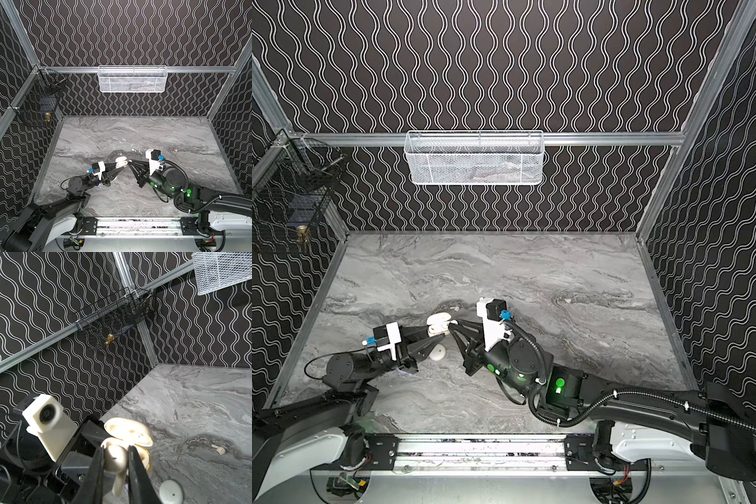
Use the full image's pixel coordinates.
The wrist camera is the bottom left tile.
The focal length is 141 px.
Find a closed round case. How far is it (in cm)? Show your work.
Location: (171, 491)
Opposite edges: (159, 491), (183, 491)
Size in the image = 183 - 159 = 24 px
Real size ≈ 5.1 cm
Depth = focal length × real size / size in the image = 141 × 5.1 / 24 = 30.0 cm
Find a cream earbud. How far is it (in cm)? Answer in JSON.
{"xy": [116, 461], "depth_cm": 8.7}
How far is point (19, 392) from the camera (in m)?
0.52
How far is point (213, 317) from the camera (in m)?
0.56
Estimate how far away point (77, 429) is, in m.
0.22
